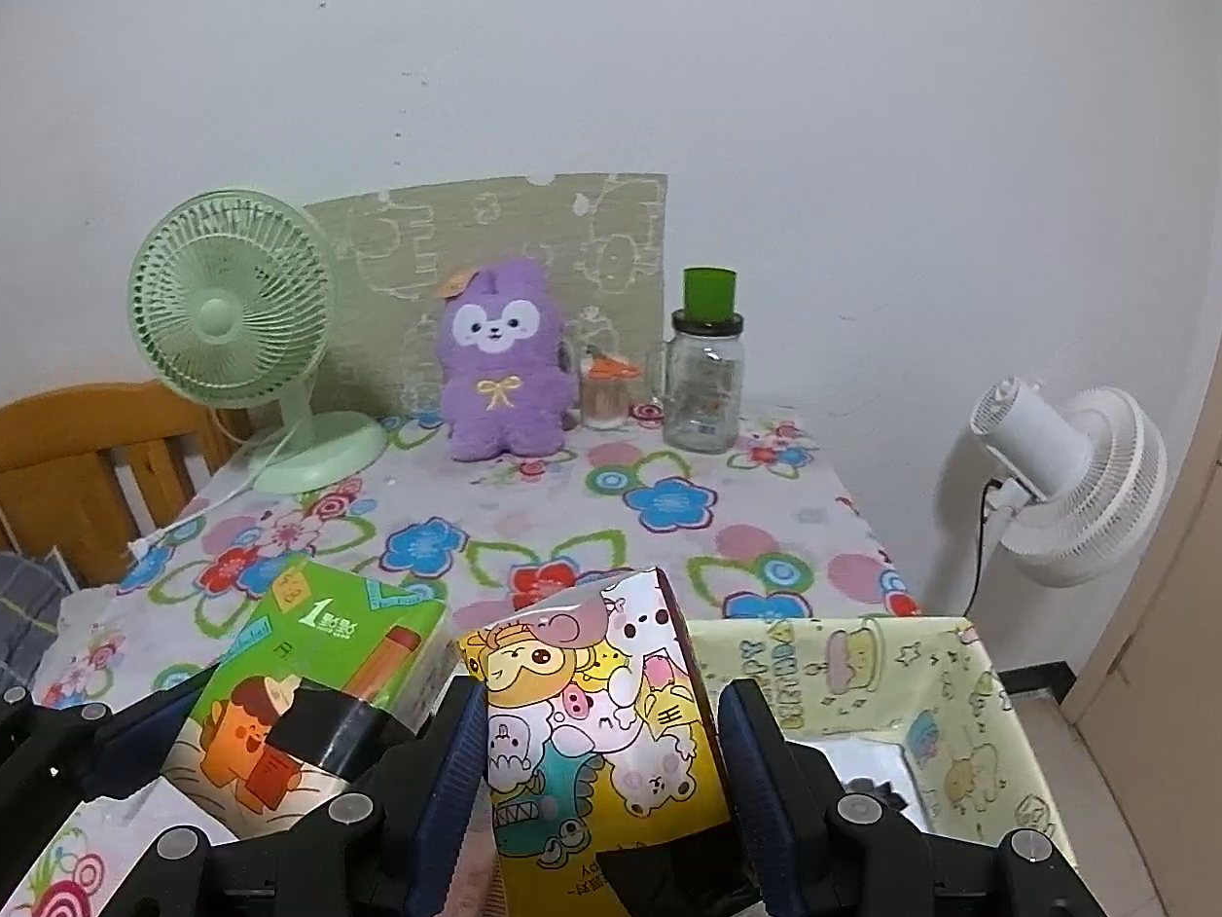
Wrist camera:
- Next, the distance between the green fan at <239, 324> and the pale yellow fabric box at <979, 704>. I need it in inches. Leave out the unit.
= 23.6
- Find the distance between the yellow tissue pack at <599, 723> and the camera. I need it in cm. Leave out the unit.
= 11.3
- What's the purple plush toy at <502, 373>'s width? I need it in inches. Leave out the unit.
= 5.0
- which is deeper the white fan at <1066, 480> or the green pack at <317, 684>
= white fan
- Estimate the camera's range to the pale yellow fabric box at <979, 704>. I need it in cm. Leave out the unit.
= 23.7
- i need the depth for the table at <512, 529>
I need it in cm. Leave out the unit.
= 51.5
